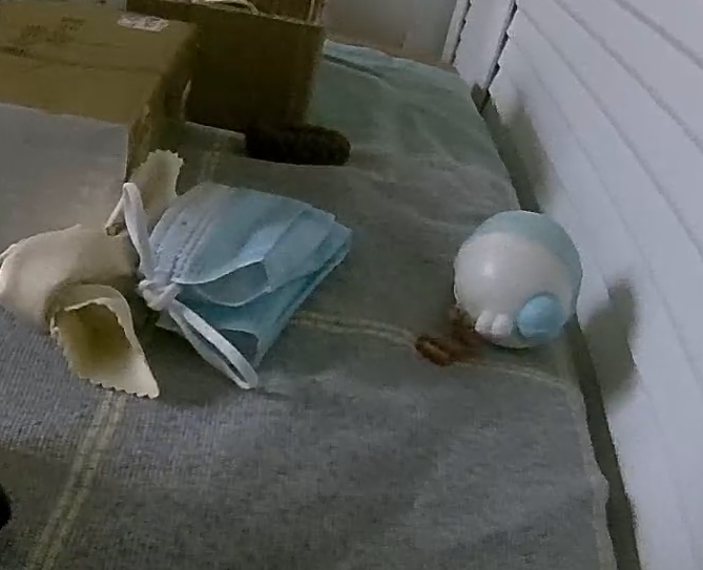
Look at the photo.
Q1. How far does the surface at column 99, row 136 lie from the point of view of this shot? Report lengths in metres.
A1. 0.228 meters

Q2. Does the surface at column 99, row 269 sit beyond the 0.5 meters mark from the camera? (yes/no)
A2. no

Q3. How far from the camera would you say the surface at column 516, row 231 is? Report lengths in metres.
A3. 0.269 meters

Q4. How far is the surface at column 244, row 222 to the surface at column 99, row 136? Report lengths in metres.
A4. 0.054 meters

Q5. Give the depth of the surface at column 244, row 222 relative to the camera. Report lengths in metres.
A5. 0.254 meters

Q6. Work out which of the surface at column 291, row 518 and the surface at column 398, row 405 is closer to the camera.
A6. the surface at column 291, row 518

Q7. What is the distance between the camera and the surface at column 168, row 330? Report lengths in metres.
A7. 0.236 meters

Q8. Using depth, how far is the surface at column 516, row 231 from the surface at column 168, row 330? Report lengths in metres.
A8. 0.123 meters

